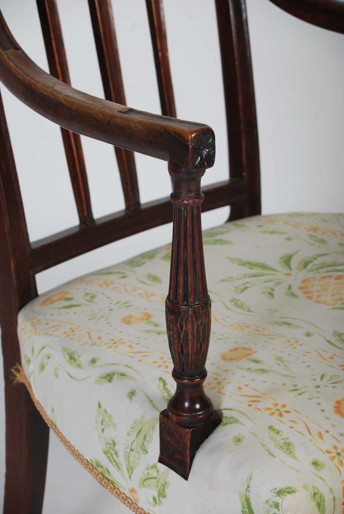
The length of the fluted column @ (x=187, y=310) is what, in cm?
Estimated 26.0 centimeters.
Determine the physical width of the square wooden base block @ (x=182, y=442). Use cm.
I'd estimate 3.8 centimeters.
Can you estimate how far the horizontal back rail @ (x=125, y=225) is from the carved rosette @ (x=204, y=149), in cm?
~40.7 centimeters
Okay, the fluted column @ (x=187, y=310) versus the horizontal back rail @ (x=125, y=225): which one's closer to the camera?
The fluted column, by the look of it.
